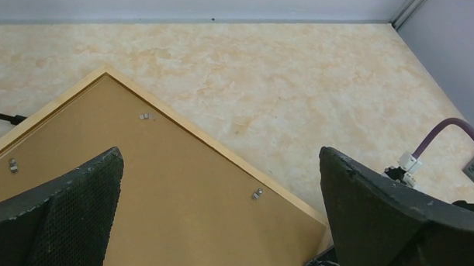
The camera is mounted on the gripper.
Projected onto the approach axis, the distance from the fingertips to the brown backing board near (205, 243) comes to 6.9 cm.
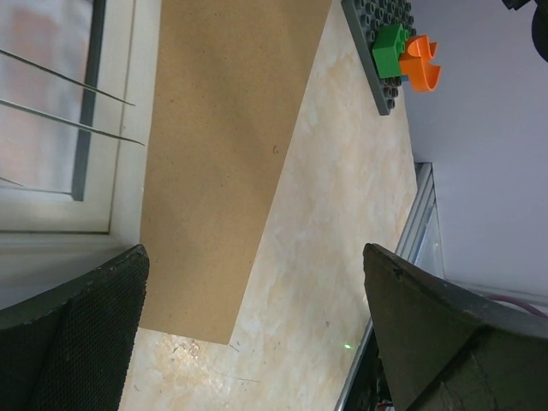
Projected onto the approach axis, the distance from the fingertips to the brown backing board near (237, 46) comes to 10.9 cm.
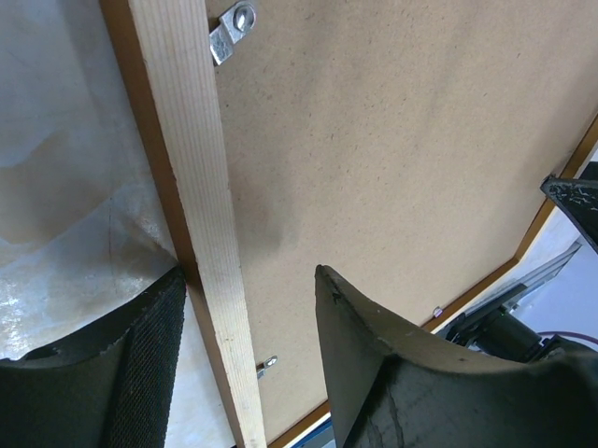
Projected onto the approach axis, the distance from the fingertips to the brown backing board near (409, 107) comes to 6.2 cm.
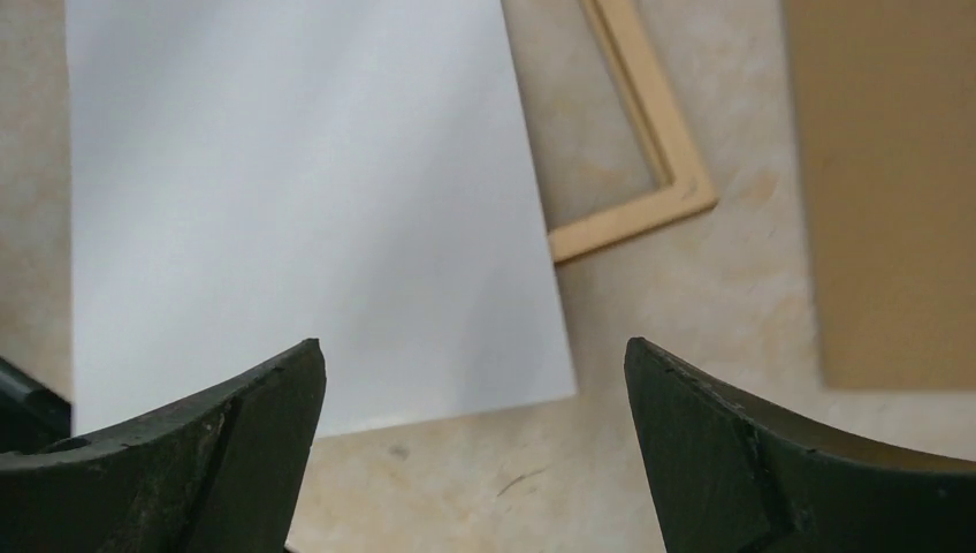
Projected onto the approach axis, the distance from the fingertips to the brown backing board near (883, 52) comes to 14.7 cm.
